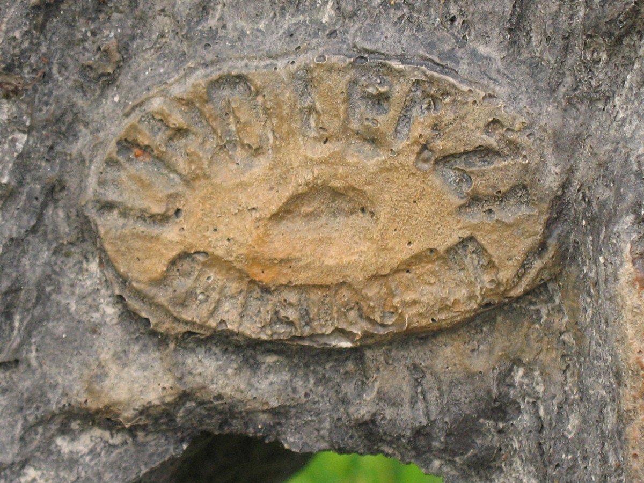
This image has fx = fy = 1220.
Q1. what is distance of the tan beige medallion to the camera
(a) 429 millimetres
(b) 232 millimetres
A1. (b) 232 millimetres

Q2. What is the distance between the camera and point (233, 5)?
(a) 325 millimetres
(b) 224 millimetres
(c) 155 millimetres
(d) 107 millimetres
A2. (b) 224 millimetres

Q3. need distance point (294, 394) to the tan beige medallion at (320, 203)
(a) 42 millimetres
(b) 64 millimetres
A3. (a) 42 millimetres

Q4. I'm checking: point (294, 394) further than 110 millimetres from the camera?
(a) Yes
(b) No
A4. (a) Yes

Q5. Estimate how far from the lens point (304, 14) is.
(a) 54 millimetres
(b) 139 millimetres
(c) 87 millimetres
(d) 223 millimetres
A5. (d) 223 millimetres

